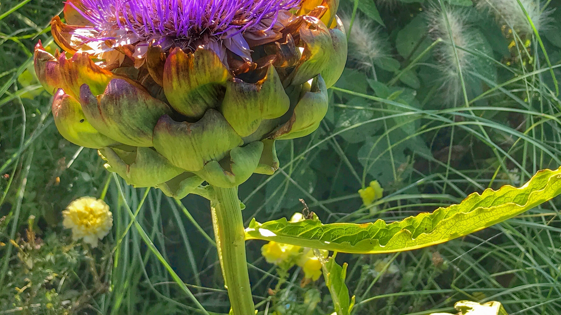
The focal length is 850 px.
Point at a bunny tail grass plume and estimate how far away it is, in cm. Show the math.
Location: (449, 53)
Edges: (446, 10), (458, 101)
Apparent span = √((458 − 446)² + (101 − 10)²) = 92 px
Physical span ≈ 6.0 cm
Depth = focal length × physical span / apparent span = 850 × 6.0 / 92 = 55.4 cm
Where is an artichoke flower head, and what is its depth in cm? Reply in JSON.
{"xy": [194, 49], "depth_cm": 36.6}
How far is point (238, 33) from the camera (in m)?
0.368
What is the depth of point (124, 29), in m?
0.372
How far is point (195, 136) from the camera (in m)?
0.346
